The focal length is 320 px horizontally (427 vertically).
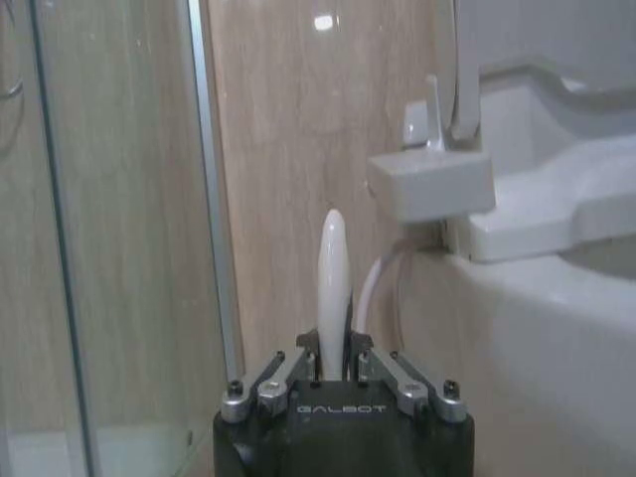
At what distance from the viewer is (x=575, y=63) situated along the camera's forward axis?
1.122ft

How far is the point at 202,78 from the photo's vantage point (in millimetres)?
683

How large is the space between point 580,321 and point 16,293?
452 millimetres

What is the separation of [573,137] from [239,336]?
661 millimetres

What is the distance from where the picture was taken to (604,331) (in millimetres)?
180

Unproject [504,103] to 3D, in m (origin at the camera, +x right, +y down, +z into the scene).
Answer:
(0.206, -0.117, 0.359)

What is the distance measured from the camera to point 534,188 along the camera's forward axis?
1.131 ft

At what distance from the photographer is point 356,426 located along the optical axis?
0.112 metres

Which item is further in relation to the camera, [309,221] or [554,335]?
[309,221]

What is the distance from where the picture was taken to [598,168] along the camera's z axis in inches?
13.59

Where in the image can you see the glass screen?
(109, 228)

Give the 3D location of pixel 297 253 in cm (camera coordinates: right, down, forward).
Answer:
(-5.2, 1.8, 72.8)

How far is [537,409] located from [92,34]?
0.552 metres

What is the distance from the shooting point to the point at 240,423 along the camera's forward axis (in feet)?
0.384

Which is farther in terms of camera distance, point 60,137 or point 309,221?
point 309,221

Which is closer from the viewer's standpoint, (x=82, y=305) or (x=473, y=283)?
(x=473, y=283)

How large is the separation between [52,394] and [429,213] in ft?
1.280

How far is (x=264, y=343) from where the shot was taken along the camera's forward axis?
75.0cm

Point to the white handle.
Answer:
[335, 277]
